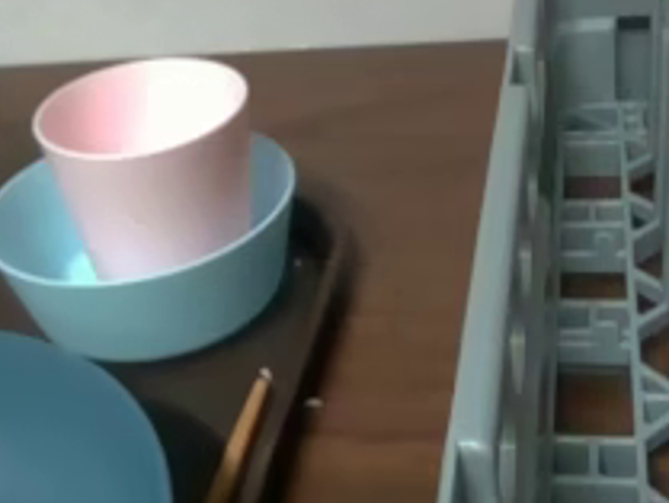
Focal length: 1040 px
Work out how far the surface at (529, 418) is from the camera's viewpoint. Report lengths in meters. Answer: About 0.259 meters from the camera.
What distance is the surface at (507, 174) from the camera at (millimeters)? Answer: It's roughly 278 millimeters from the lens.
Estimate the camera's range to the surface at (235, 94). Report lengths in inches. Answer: Looks like 14.5 inches.
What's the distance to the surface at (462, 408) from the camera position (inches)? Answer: About 8.0 inches.
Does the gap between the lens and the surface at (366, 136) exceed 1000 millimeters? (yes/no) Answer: No.
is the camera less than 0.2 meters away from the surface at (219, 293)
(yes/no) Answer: No.
